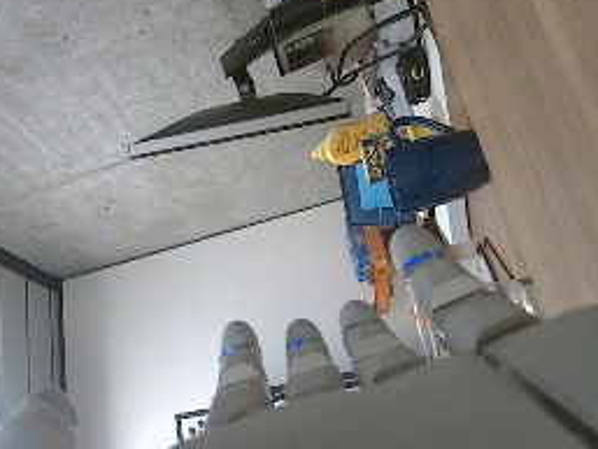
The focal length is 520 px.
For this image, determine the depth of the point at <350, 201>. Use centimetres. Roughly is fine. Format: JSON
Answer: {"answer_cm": 202}
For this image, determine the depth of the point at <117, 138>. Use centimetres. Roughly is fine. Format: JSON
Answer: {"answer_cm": 164}
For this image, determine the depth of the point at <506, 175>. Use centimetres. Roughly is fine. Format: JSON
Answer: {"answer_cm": 47}
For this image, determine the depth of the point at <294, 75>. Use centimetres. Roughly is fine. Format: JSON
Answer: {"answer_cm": 167}
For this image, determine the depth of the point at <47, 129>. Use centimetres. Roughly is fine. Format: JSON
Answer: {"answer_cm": 150}
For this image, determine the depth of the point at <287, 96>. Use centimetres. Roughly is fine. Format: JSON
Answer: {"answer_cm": 99}
